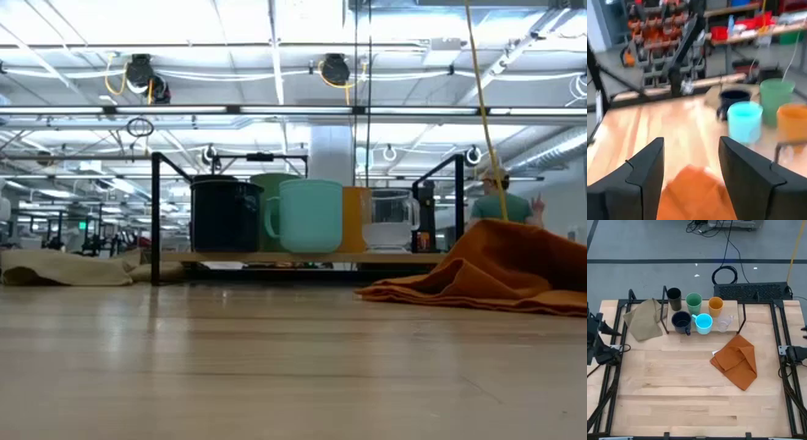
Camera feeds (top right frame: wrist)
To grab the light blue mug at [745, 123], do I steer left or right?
right
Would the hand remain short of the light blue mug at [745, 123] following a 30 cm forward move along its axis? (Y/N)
Y
